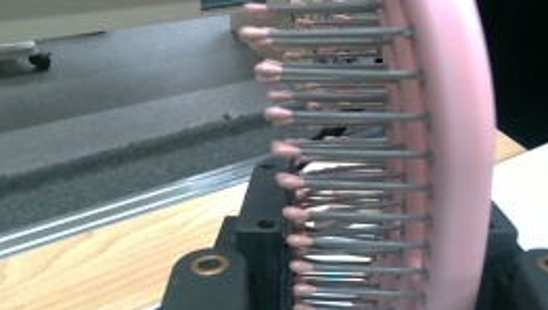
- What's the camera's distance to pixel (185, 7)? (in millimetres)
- Somewhere near 1308 millimetres.
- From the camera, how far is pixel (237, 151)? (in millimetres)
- Roughly 1395 millimetres.
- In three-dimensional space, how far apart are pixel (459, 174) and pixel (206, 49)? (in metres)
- That's roughly 1.891 metres.
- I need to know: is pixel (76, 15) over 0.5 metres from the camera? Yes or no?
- yes
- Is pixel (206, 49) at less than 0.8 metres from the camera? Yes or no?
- no
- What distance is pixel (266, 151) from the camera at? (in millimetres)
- Roughly 1404 millimetres.
